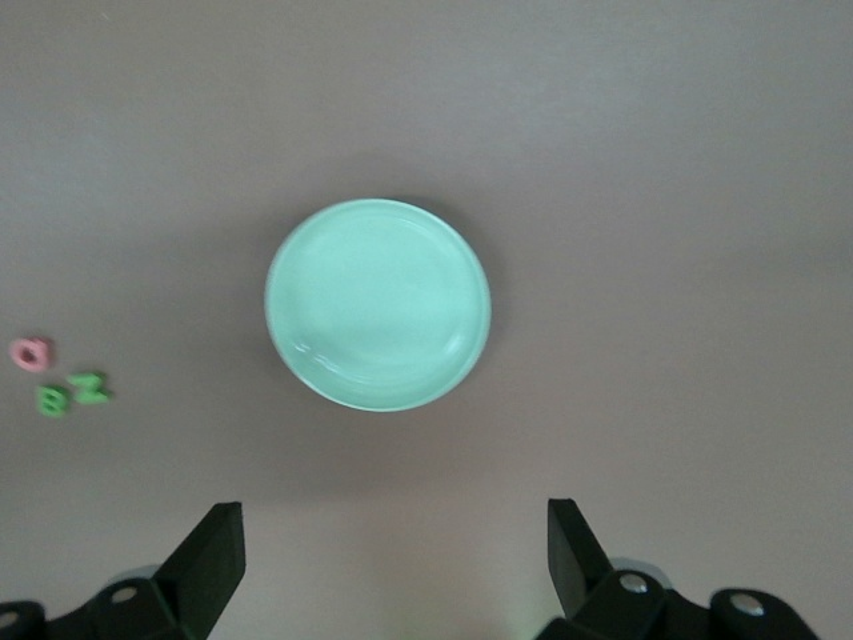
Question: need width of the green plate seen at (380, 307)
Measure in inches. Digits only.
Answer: 7.8

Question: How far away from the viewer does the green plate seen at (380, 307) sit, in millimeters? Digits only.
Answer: 483

